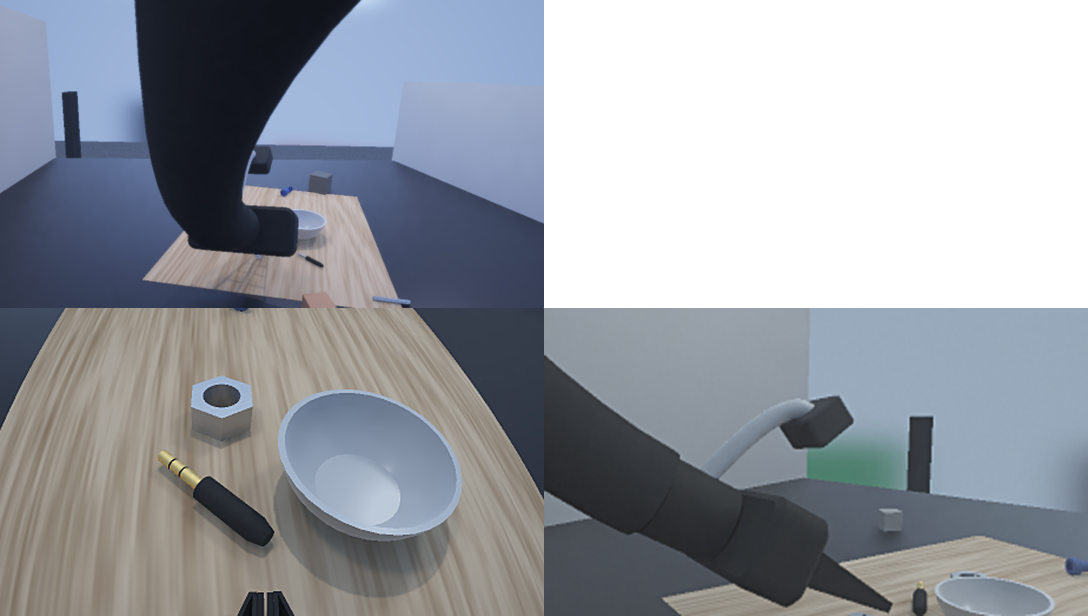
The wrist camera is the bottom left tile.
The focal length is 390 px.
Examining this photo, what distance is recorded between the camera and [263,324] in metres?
0.299

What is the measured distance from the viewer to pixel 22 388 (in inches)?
8.87

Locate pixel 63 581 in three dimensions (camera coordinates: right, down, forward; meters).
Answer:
(-0.090, 0.049, 0.144)

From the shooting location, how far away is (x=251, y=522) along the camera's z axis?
6.29 inches

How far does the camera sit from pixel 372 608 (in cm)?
15.2

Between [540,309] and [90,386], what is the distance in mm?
659

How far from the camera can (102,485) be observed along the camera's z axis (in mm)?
180

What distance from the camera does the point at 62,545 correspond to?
0.509 ft

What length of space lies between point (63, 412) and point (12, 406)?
44 millimetres

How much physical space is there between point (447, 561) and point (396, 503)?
0.128 ft

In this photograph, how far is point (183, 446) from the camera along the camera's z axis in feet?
0.661

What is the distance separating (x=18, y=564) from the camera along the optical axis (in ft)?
0.477

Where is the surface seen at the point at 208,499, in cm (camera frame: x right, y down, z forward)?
(-2.8, 1.6, 16.8)

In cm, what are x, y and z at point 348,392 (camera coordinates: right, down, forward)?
(4.0, -3.7, 19.7)

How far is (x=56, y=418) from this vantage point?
20.8cm
